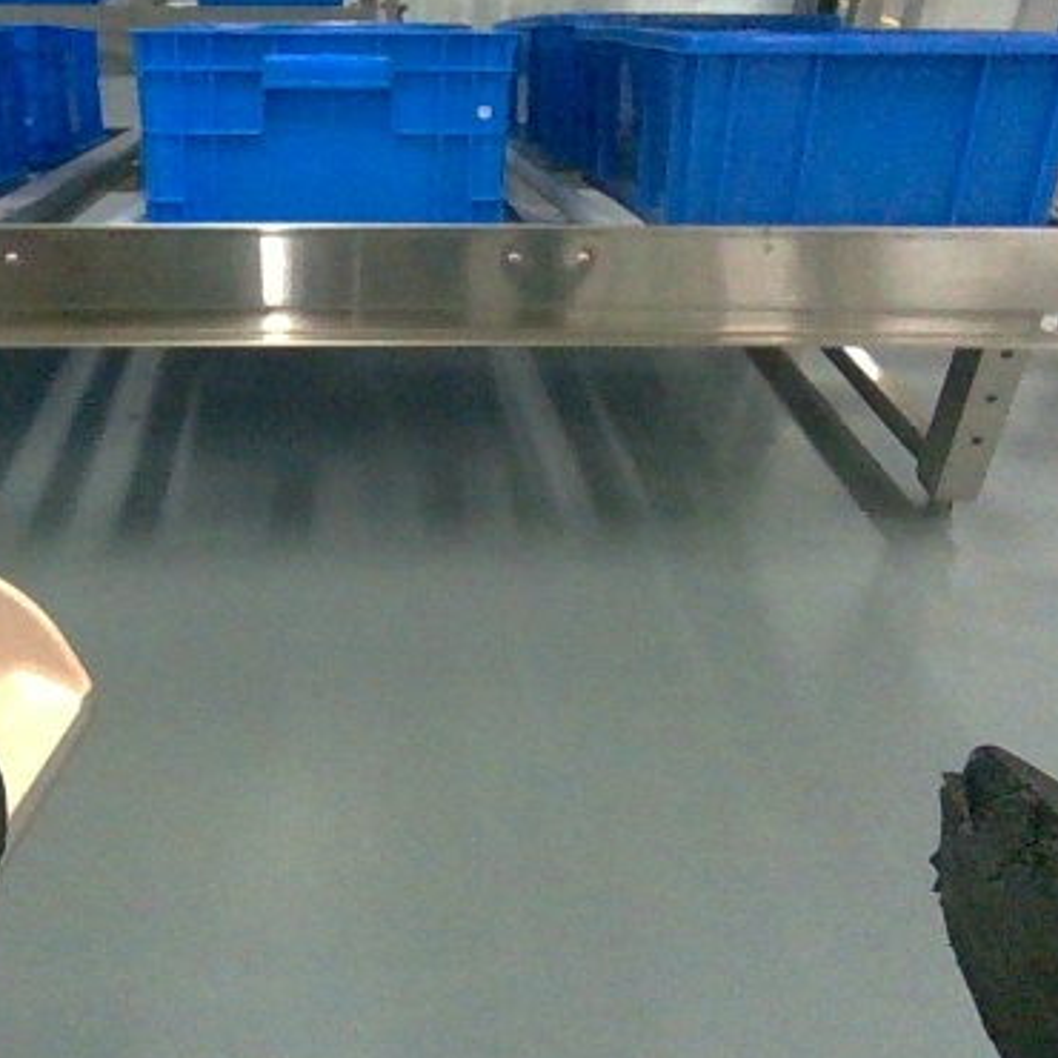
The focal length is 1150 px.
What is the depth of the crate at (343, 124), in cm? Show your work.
True size ≈ 29.0 cm
Endpoints: (144, 124), (507, 124)
Size in the image = 507 - 144 = 363 px
Distance = focal length · true size / size in the image = 1150 · 29.0 / 363 = 91.9 cm
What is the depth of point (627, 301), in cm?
97.6
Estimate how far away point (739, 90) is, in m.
0.922
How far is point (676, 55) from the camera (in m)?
0.921
